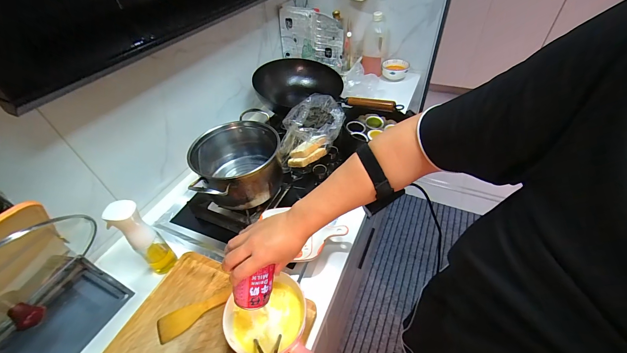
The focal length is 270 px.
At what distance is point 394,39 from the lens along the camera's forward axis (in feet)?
4.280

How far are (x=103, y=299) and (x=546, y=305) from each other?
0.805 metres

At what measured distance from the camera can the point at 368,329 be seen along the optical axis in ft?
4.165

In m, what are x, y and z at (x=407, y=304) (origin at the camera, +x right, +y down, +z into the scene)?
(0.470, 0.637, 1.351)

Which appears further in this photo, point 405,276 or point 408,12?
point 405,276

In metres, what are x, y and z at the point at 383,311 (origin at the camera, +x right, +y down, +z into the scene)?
(0.342, 0.662, 1.330)

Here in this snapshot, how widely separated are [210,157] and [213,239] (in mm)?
233

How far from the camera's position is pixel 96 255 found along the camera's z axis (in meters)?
0.690

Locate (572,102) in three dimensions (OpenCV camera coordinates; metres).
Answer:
(0.200, -0.057, 0.209)

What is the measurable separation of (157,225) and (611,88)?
902 millimetres

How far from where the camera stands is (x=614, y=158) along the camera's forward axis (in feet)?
0.581

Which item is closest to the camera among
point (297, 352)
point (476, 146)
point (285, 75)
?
point (476, 146)

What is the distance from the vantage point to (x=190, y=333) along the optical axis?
21.04 inches

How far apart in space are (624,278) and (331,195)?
0.916 feet

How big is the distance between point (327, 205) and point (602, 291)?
0.272 m

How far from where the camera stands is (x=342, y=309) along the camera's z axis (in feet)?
4.335

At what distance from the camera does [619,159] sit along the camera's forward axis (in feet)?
0.573

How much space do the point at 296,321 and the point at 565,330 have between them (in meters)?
0.414

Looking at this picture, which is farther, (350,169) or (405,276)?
(405,276)

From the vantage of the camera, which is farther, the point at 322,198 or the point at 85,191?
the point at 85,191

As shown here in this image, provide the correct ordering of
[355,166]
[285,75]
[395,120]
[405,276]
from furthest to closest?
[405,276] → [285,75] → [395,120] → [355,166]

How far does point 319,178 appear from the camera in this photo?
2.725 feet

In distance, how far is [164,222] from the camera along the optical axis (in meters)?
0.777
